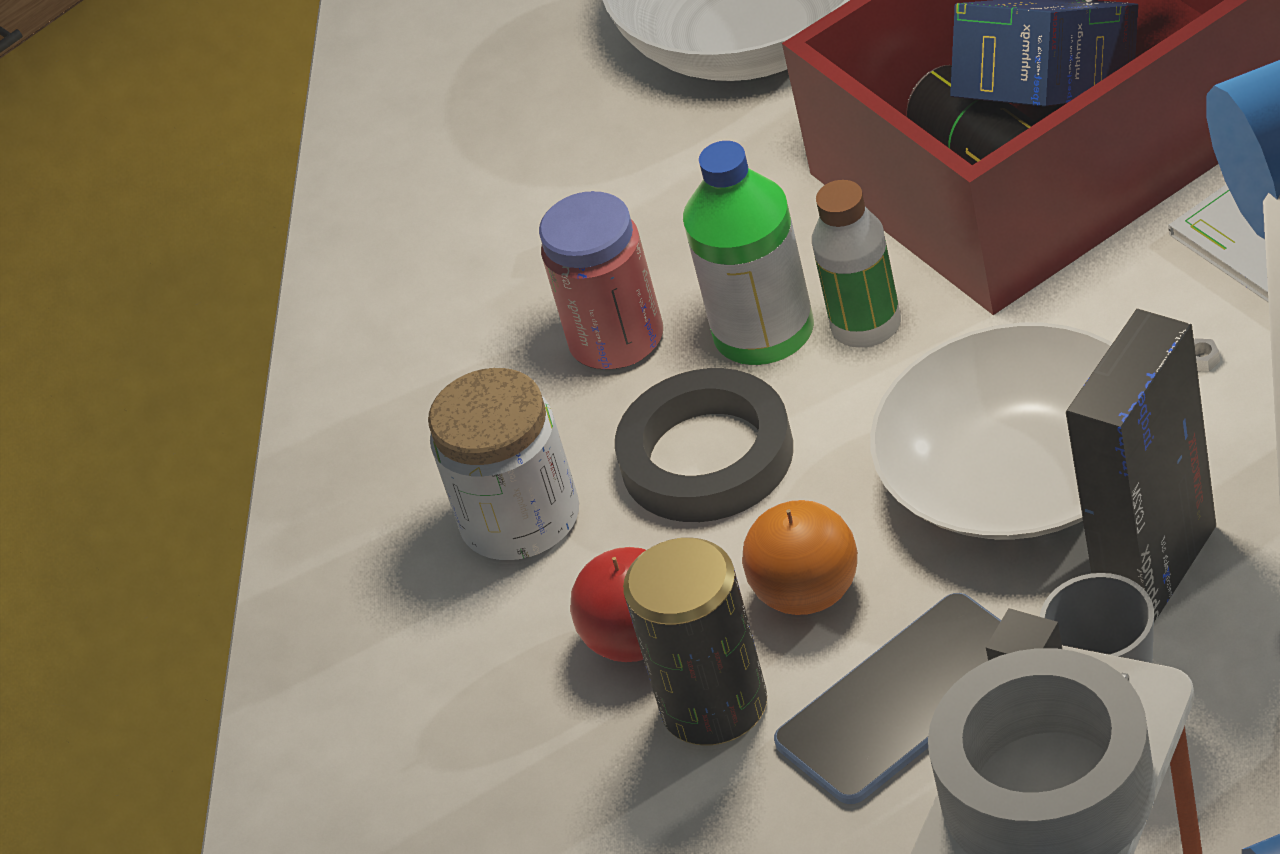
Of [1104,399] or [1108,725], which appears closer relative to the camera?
[1108,725]

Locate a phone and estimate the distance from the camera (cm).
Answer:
(887, 701), 216.1 cm

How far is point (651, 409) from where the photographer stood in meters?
2.35

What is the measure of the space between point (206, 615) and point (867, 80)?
1.21 meters

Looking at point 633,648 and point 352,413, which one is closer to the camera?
point 633,648

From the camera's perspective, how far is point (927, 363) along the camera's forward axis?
230.6 centimetres

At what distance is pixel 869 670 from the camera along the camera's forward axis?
2.18 meters

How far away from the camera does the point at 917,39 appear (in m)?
2.48

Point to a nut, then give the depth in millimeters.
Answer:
[1207, 349], 2313 millimeters

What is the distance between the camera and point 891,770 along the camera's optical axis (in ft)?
6.98

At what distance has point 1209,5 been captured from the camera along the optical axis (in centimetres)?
252.1

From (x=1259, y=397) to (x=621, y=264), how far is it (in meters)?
0.42

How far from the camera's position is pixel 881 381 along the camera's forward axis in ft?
7.73

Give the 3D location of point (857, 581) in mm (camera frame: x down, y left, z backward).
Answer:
(96, -135, -2242)

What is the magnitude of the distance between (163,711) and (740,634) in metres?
1.36

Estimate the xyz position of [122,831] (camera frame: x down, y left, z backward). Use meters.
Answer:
(0.368, 0.470, -3.292)

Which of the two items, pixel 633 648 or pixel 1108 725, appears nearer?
pixel 1108 725

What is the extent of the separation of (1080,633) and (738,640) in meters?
0.20

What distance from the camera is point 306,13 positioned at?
13.337 ft
